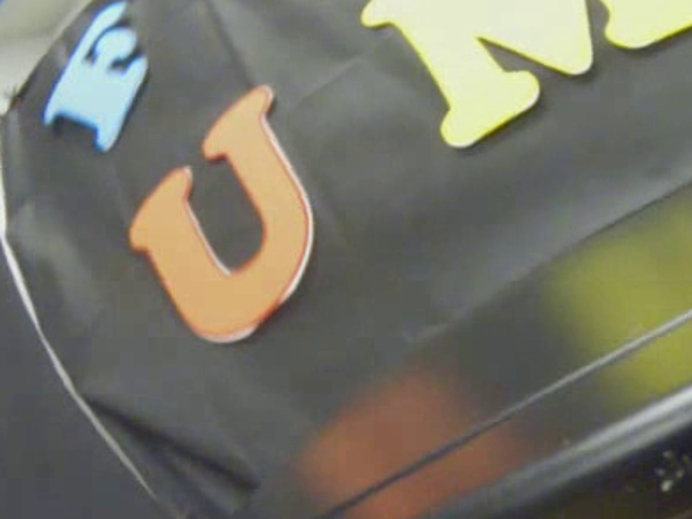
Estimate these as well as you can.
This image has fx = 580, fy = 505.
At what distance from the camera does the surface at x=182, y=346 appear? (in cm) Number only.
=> 82.9
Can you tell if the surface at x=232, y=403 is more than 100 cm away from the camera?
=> No.
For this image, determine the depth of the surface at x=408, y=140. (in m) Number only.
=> 0.640
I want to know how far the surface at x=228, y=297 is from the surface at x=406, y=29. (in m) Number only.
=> 0.425
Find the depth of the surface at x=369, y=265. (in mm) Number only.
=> 660
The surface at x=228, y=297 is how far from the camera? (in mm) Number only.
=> 777
